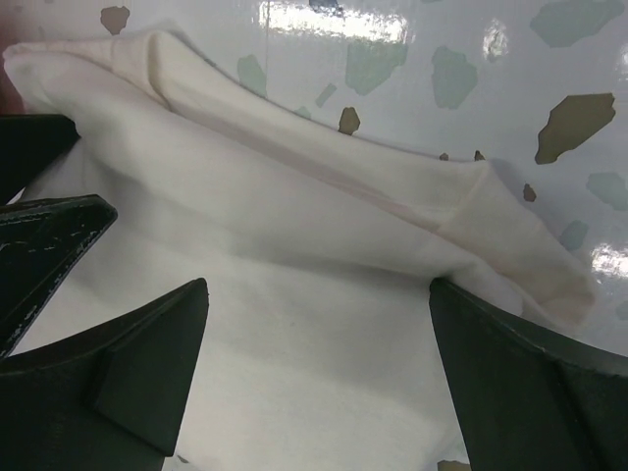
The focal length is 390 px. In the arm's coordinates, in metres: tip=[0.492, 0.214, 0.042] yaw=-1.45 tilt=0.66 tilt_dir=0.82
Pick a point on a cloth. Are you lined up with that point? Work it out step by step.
Cloth: pixel (294, 226)
Going straight down, the gripper lands at: (333, 273)
Offset right in the image ≈ -0.015 m
Offset up in the image ≈ 0.020 m
Image right, in the arm's axes = (cos(yaw), sin(yaw)) = (cos(-1.45), sin(-1.45)) = (0.121, -0.993)
Image up, in the arm's axes = (-sin(yaw), cos(yaw)) = (0.993, 0.121)
Move = offset right × image right + offset up × image up = -0.015 × (0.121, -0.993) + 0.020 × (0.993, 0.121) = (0.018, 0.017) m
New position = tip + move = (0.492, 0.214) + (0.018, 0.017) = (0.510, 0.231) m
Distance to move = √(0.018² + 0.017²) = 0.025 m
Lined up (within 0.02 m)? 0.025 ≥ 0.02, so no
